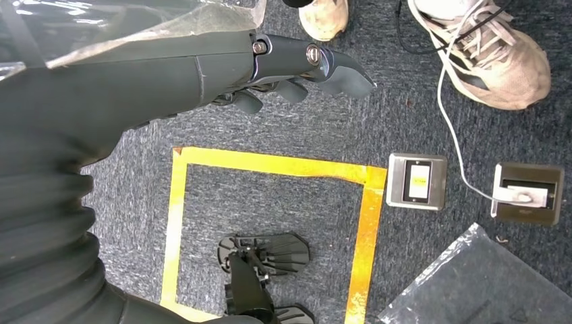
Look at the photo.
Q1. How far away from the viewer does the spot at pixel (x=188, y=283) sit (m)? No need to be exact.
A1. 0.74 m

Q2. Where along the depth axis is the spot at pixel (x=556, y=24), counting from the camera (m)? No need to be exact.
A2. 0.53 m

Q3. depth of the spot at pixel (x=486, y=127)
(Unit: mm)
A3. 555 mm

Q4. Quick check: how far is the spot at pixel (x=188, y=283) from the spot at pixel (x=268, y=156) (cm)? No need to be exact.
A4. 39 cm

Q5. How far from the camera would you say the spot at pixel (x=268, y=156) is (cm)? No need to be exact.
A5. 67 cm

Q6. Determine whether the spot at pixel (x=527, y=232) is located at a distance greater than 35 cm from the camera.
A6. Yes

